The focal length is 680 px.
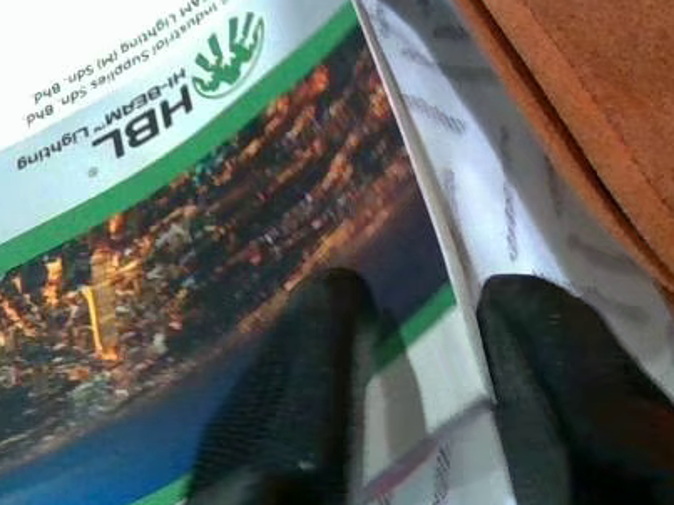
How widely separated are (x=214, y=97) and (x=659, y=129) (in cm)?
8.9

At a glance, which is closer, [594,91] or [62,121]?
[594,91]

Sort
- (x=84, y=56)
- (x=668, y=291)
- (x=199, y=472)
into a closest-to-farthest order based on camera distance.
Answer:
(x=199, y=472)
(x=668, y=291)
(x=84, y=56)

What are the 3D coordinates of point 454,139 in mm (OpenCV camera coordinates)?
(24, -23, 136)

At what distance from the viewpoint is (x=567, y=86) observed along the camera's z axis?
103 mm

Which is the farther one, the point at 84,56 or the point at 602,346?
the point at 84,56

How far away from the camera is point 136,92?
5.86 inches

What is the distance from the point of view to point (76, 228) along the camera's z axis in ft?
0.472

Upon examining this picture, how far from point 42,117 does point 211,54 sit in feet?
0.131

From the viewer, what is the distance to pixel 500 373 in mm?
92

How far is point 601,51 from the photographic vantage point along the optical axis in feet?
0.325

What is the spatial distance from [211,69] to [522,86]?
0.223 feet

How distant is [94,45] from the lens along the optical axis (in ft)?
0.505

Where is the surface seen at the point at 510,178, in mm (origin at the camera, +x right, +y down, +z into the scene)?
(35, -15, 134)

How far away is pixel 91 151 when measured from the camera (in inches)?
5.81

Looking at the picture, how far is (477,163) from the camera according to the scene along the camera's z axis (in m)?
0.135

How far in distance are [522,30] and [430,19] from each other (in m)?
0.041

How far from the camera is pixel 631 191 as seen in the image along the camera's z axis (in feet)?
0.314

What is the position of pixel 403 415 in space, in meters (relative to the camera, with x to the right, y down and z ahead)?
(0.012, 0.028, 0.117)

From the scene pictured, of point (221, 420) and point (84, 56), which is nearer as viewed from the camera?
point (221, 420)

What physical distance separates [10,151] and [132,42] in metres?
0.035

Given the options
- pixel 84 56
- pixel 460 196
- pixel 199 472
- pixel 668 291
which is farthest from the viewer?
pixel 84 56

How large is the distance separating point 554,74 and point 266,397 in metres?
0.068
